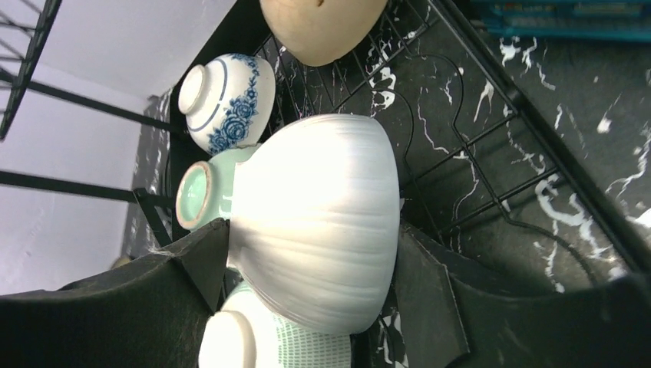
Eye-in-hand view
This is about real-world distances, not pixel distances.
Q1. Please give distance of the spot at (134,21) from the spot at (564,220).
A1. 58.2 cm

Q2. What depth does the camera see the spot at (134,21) at?
A2. 49.0 cm

Q3. Please verify whether the lens is less than 36 cm from the spot at (564,220). Answer yes or no.
A3. yes

Q4. What's the range from the camera to the spot at (87,15)?
A4. 48.0 cm

Q5. Tell me the distance between the spot at (565,86) and the spot at (87,15).
A5. 59.9 cm

Q6. Give an estimate of the distance between the spot at (30,199) and the spot at (414,104).
A6. 62.0 cm

